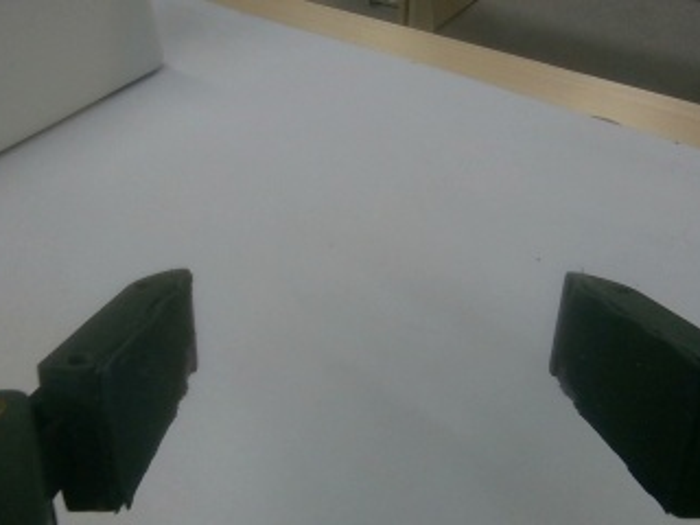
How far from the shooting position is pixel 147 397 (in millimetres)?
74

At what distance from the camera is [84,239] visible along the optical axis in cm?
27.2

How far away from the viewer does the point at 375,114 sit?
350 millimetres

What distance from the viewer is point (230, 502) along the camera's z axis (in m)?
0.182

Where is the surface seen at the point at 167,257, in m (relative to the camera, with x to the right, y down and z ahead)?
(-0.102, -0.003, 0.262)

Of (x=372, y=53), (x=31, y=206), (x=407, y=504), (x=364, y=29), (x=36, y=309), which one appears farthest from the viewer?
(x=364, y=29)

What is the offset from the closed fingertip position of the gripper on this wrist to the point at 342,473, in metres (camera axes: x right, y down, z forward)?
(-0.007, 0.077, 0.076)

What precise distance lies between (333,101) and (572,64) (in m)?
1.717

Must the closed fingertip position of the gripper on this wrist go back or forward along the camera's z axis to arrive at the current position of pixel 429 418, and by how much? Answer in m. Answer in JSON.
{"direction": "forward", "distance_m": 0.090}

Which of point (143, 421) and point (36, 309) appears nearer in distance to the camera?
point (143, 421)

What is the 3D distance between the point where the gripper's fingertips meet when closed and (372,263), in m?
0.146

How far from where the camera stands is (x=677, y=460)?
0.070 meters

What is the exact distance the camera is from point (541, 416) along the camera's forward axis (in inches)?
7.99

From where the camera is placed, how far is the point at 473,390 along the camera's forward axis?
0.692ft

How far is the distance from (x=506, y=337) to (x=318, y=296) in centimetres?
9.3

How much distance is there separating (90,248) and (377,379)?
181mm

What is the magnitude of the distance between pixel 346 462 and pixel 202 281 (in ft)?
0.396

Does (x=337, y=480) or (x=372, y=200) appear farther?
(x=372, y=200)

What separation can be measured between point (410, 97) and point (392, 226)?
0.140 metres

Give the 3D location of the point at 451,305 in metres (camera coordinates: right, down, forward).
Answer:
(0.051, 0.021, 0.241)

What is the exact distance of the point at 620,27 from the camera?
6.324 ft

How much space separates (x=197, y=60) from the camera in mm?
410

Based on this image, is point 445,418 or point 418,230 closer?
point 445,418

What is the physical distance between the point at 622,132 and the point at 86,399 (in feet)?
1.185

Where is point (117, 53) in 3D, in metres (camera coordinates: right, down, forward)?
(-0.181, -0.163, 0.360)

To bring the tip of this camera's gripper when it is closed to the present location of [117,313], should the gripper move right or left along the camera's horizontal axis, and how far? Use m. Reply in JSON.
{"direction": "left", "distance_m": 0.042}

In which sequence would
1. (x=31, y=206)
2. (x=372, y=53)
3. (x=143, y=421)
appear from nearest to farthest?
(x=143, y=421) → (x=31, y=206) → (x=372, y=53)
